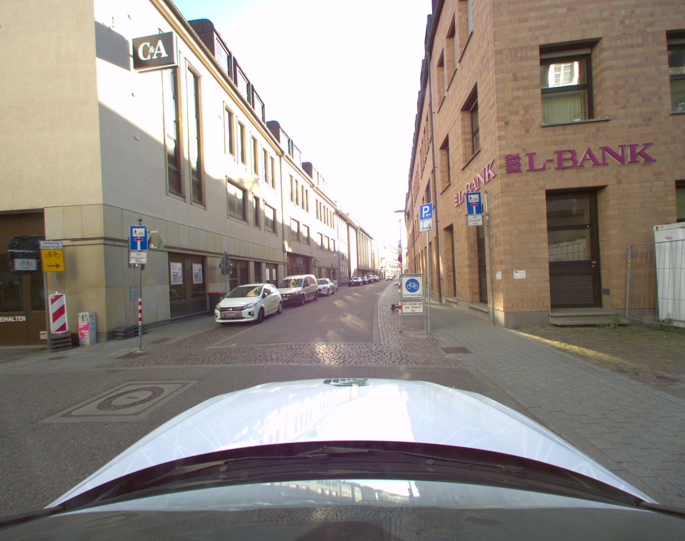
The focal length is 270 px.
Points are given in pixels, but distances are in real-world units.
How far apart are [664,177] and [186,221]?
15.4 metres

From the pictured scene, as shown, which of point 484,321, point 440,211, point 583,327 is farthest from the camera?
point 440,211

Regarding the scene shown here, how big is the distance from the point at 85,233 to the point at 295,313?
24.3ft

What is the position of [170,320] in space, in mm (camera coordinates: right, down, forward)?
(-6539, 1871, 10324)

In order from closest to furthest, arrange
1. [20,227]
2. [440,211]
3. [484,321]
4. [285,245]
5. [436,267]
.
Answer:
[484,321] < [20,227] < [440,211] < [436,267] < [285,245]

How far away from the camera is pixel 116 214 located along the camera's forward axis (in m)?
8.39

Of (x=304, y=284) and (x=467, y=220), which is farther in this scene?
(x=304, y=284)

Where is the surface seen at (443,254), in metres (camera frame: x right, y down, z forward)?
(4.79, -0.73, 12.95)

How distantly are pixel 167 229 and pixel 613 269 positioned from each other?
46.4ft

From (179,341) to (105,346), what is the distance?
177cm

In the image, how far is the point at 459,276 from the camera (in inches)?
424

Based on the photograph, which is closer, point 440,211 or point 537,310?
point 537,310

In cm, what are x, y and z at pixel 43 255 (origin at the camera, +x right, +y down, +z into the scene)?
(-824, -42, 749)

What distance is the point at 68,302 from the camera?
7.80m

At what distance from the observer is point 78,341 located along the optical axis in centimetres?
792

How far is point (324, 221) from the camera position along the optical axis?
1442 inches

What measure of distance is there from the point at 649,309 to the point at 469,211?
16.4 feet

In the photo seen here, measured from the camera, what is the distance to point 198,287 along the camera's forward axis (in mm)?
12256

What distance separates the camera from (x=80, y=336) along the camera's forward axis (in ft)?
25.3

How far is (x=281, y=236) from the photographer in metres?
22.8

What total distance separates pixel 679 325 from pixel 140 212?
49.3ft

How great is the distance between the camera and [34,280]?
28.5 feet

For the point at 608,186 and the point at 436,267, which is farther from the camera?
the point at 436,267
